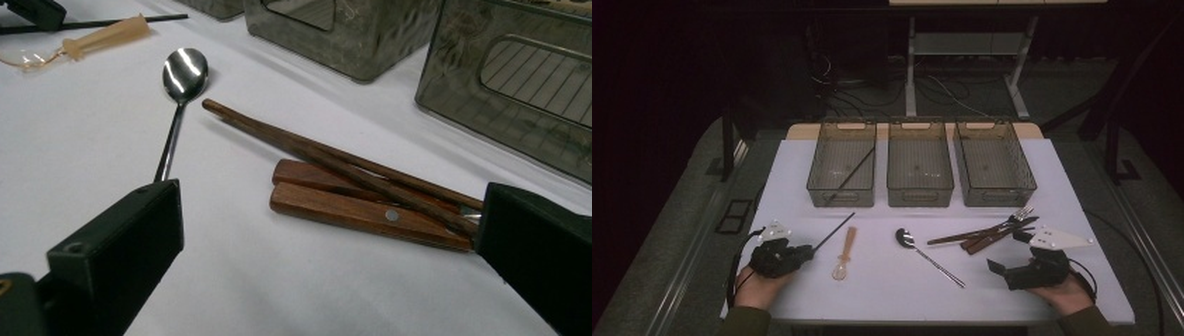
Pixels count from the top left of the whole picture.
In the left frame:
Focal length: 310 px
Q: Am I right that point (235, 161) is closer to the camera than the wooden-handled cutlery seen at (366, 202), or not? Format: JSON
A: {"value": false}
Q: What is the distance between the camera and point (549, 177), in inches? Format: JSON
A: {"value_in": 6.7}
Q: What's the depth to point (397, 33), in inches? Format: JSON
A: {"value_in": 9.0}
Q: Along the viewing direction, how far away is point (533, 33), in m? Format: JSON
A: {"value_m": 0.145}
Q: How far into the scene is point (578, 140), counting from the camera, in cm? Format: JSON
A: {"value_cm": 15.5}
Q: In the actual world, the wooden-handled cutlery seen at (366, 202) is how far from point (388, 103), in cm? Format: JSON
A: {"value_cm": 9.7}
